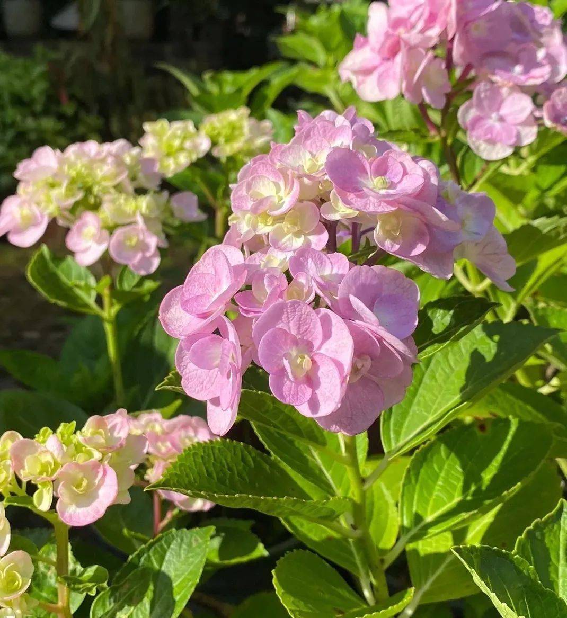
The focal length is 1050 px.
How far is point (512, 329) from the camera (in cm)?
52.5
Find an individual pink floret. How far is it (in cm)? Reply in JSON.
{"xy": [304, 356], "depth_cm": 40.8}
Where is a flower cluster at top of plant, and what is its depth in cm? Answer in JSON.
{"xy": [316, 284], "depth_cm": 40.9}
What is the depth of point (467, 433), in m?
0.550
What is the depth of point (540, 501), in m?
0.557
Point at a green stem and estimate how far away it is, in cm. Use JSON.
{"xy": [363, 521], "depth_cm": 51.7}
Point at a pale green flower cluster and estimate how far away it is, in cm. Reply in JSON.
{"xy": [236, 133], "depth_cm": 81.3}
